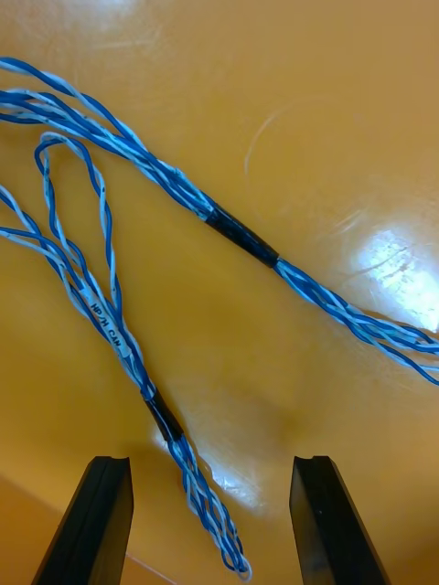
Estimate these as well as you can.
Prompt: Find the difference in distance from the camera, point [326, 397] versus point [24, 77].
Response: 1.1in

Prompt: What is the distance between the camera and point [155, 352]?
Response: 4.0in

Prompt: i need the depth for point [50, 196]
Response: 3.4in

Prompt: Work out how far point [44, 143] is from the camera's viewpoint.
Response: 3.2in

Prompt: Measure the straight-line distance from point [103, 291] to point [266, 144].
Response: 2.1in

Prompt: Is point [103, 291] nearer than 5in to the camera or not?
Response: Yep

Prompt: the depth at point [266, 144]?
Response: 3.3in

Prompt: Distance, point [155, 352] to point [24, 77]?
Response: 2.8in

